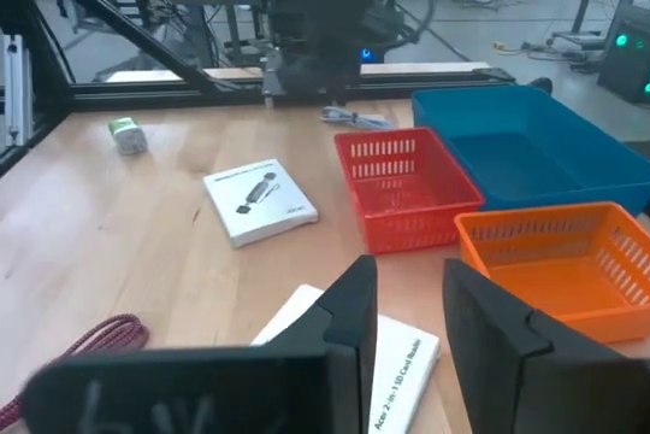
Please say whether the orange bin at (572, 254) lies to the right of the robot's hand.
yep

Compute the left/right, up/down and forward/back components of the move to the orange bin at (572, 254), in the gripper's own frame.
right 16.7 centimetres; down 10.6 centimetres; forward 23.5 centimetres

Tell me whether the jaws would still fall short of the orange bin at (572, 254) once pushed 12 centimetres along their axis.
yep

